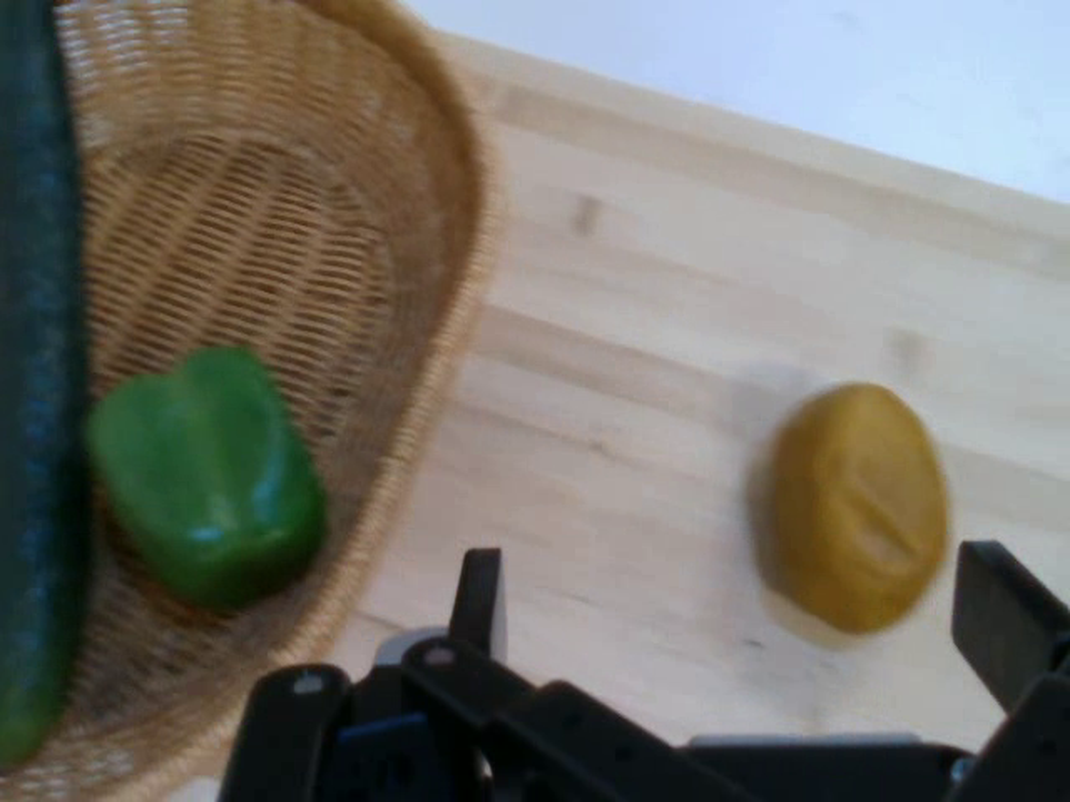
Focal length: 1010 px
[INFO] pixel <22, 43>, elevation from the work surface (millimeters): 86
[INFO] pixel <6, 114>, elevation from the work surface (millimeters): 79
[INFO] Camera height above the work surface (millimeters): 383
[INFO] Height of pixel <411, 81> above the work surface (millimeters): 56
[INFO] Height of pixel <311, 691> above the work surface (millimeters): 259
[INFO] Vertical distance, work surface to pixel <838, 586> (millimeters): 39
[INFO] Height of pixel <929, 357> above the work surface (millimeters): 0
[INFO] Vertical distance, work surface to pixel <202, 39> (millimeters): 38
